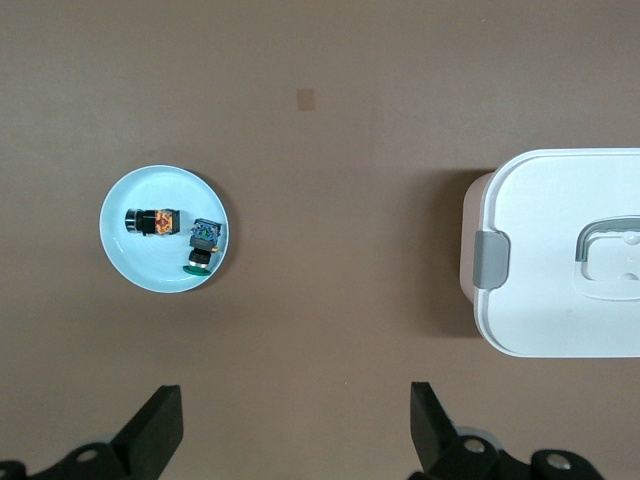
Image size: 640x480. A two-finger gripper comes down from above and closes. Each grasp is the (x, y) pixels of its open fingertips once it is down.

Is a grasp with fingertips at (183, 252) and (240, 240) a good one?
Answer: Yes

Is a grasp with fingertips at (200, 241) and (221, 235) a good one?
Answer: No

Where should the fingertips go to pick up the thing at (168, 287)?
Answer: [[182, 247], [238, 228]]

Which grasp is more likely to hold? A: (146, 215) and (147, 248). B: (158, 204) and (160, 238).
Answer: B

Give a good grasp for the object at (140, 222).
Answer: [[154, 202], [157, 240]]

